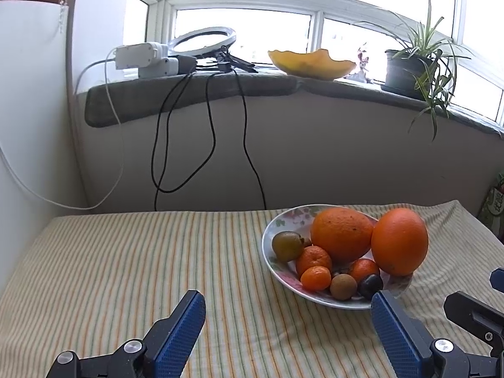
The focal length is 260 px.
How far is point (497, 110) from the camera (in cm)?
135.5
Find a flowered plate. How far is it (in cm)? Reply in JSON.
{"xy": [299, 218], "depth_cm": 34.2}
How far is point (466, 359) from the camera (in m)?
0.06
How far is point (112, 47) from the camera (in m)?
0.43
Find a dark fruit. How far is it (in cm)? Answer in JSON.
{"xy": [372, 283], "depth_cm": 23.4}
